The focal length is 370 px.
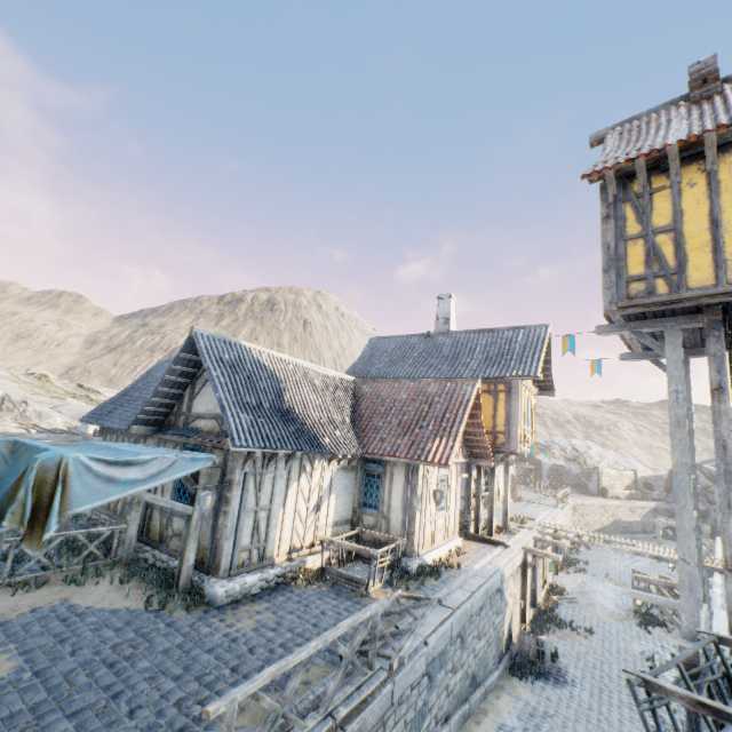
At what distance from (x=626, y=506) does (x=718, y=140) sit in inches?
1577

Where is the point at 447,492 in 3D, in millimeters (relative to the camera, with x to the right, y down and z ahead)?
(3055, 4721, 13672)

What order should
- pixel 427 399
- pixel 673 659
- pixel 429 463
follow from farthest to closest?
pixel 427 399, pixel 429 463, pixel 673 659

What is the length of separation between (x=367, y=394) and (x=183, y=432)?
713 cm

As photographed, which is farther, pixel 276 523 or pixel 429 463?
pixel 429 463

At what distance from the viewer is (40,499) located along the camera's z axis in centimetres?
621

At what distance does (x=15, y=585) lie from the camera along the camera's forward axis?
7914 millimetres

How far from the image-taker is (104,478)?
689 centimetres

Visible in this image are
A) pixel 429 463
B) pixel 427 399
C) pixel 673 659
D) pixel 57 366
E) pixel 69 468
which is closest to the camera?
pixel 673 659

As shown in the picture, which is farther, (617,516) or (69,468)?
(617,516)

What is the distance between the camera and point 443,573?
11.4 m

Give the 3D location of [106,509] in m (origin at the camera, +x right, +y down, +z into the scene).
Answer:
(-8.94, 4.95, 12.63)

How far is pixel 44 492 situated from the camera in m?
6.23

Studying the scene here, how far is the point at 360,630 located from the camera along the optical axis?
5.78 metres

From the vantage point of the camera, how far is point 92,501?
6727 mm

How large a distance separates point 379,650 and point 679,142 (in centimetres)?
1111

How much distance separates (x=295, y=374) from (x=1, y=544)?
8.05 metres

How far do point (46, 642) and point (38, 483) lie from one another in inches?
106

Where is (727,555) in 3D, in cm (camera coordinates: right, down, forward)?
(613, 320, 620)

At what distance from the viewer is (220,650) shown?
646 centimetres

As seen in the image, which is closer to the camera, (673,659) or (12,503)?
(673,659)

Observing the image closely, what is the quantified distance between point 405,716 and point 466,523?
1014 centimetres

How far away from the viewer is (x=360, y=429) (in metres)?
13.5
